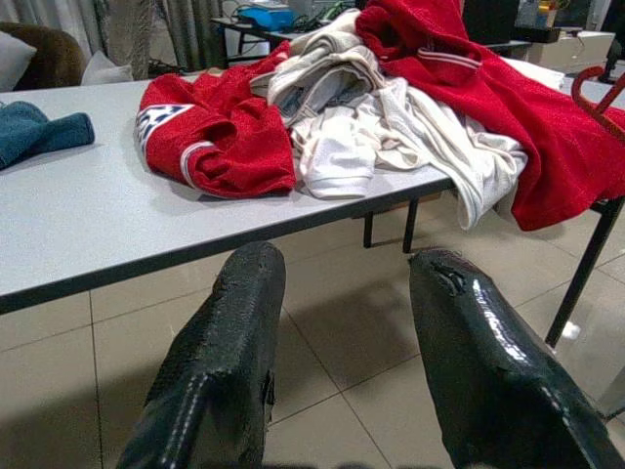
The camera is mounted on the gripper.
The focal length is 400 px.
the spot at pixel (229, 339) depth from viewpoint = 6.1 centimetres
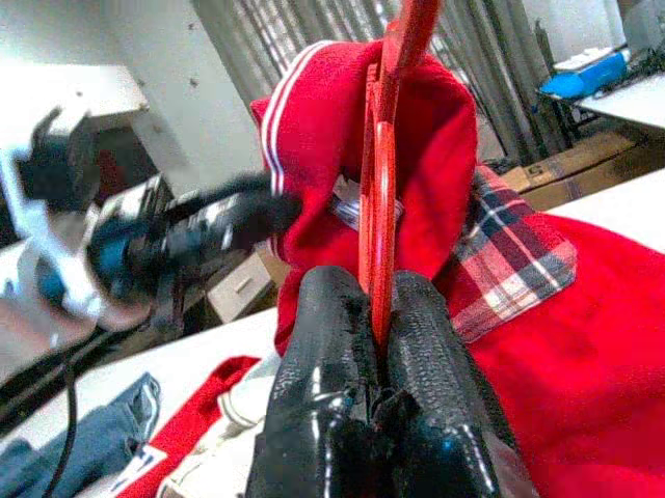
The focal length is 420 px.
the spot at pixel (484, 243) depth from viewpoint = 22.6 centimetres
